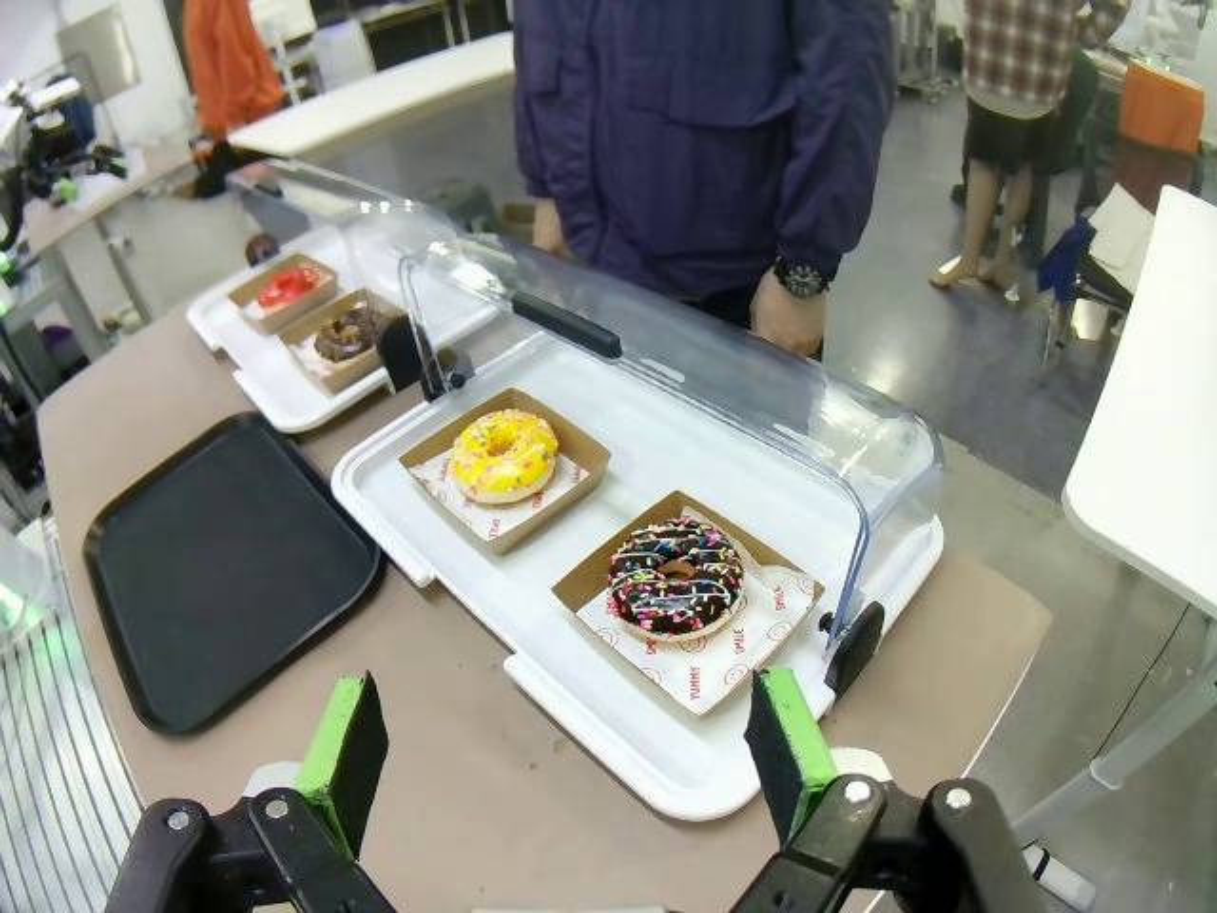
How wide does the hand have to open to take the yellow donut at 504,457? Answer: 8.8 cm wide.
